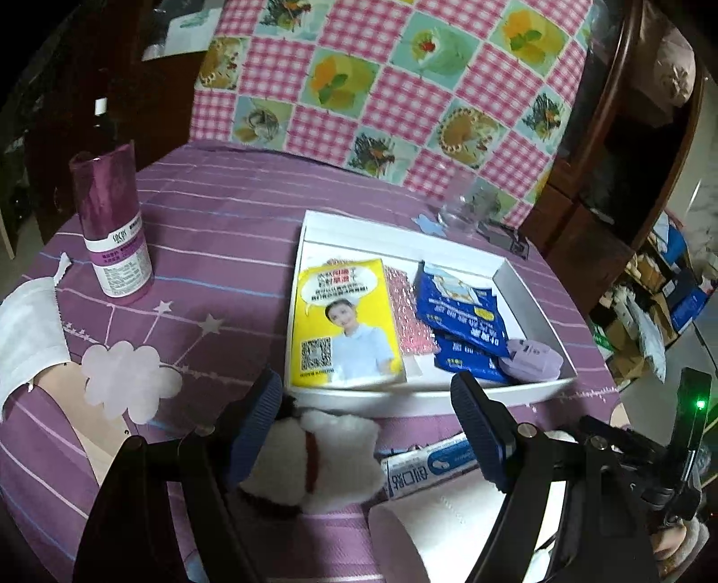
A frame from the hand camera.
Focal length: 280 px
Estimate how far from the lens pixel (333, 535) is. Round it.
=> 11 cm.
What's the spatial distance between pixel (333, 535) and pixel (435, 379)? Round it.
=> 14 cm.
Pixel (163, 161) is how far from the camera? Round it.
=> 38 cm.
